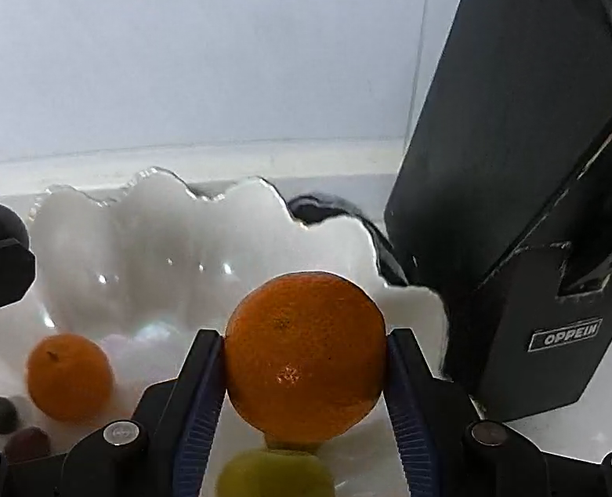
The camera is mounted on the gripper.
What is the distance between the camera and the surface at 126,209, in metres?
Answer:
I'd estimate 0.272 metres.
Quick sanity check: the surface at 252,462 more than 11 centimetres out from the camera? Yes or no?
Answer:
yes
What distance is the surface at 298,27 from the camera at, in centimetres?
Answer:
It's about 27.3 centimetres away.
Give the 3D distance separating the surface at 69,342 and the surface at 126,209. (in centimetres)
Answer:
Straight line: 9.0 centimetres.
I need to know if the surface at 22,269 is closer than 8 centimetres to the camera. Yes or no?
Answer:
no
